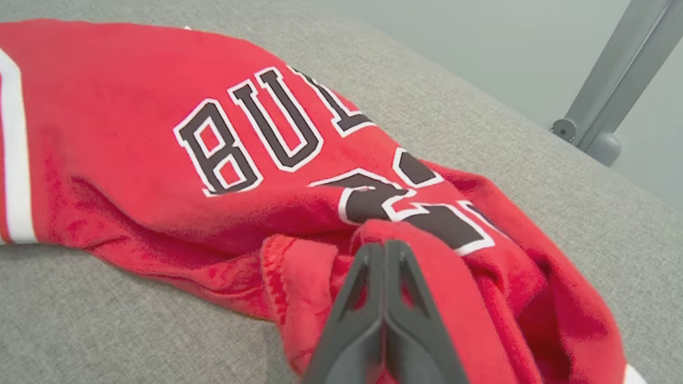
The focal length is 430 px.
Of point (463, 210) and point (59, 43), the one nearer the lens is point (463, 210).
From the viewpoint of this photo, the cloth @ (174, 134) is 21 centimetres away.
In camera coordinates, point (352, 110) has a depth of 21 centimetres.
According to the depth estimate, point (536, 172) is 29 centimetres from the camera.
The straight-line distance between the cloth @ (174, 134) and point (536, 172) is 22 centimetres.
